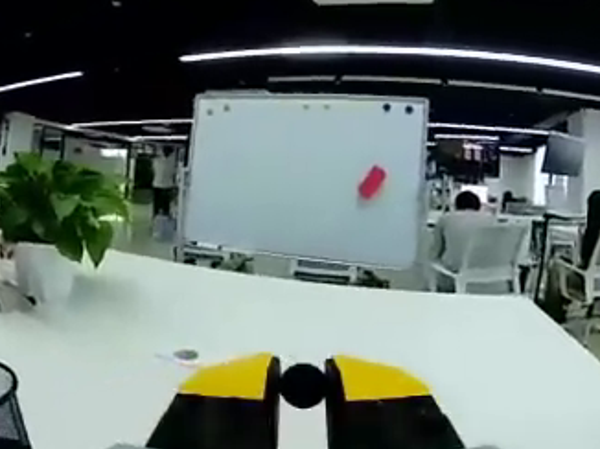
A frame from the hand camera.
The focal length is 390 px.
To be at the monitor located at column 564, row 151, must the whiteboard located at column 278, row 166 go farther from the camera or closer to it?
Answer: farther
The monitor is where the whiteboard located at column 278, row 166 has to end up. Which way does it move, left or right?
Answer: right
Is the whiteboard located at column 278, row 166 too wide for a parallel gripper with a 20 inches stroke? Write 1 for yes and 0 for no.
Answer: 1
